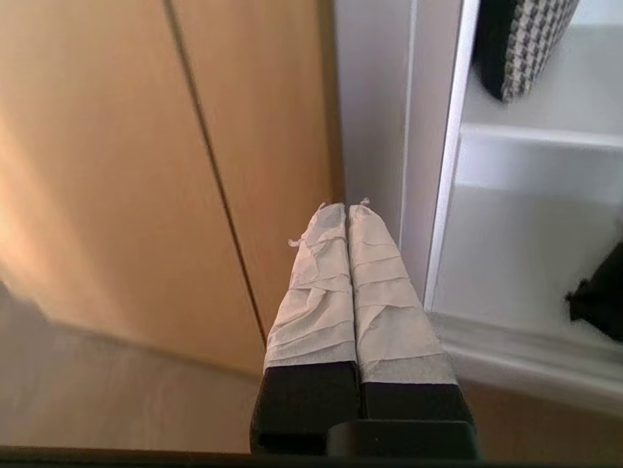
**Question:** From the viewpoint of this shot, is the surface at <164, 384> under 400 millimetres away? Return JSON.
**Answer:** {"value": false}

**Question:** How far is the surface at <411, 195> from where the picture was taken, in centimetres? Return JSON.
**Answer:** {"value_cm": 64.2}

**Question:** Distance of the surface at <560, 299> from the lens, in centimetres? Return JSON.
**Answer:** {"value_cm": 92.9}

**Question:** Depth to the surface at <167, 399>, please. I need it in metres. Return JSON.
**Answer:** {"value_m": 0.909}

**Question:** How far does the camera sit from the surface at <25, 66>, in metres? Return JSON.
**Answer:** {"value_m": 0.541}

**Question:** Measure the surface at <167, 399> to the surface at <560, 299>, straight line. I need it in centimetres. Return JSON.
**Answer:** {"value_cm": 88.7}

